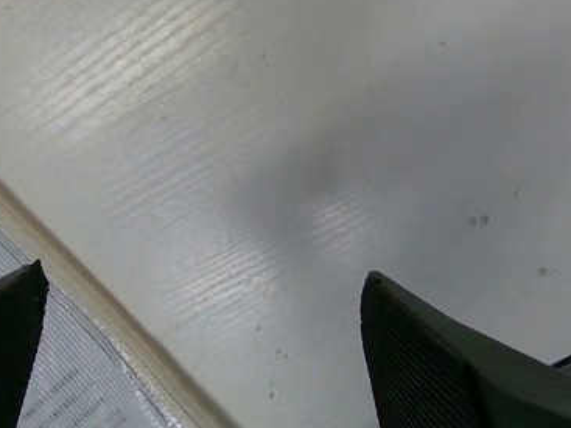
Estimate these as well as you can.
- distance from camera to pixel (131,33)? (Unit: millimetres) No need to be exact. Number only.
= 273
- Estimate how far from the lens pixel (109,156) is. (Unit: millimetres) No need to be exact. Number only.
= 286
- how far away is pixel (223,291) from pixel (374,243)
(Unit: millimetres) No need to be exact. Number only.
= 77
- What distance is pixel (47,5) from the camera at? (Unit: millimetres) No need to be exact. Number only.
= 269
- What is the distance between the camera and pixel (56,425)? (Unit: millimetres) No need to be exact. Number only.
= 311
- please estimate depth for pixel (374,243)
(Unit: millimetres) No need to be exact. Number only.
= 298
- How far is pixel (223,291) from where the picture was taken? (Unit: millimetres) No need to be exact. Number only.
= 303
